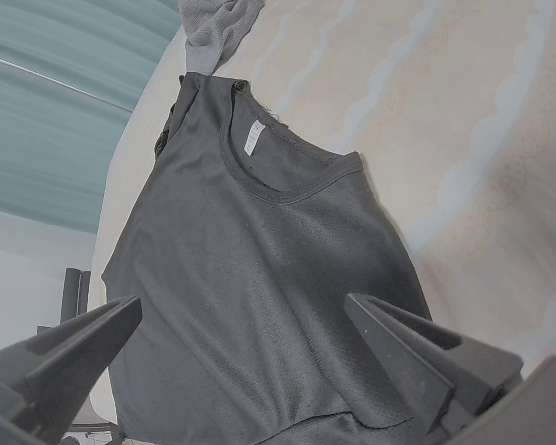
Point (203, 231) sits 23 cm from the camera.
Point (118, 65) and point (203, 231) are 162 cm apart.
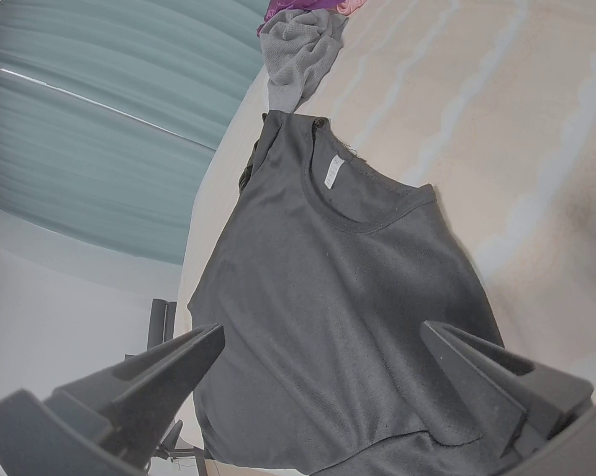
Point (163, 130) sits 141 cm from the camera.
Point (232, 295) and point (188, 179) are 181 cm apart.
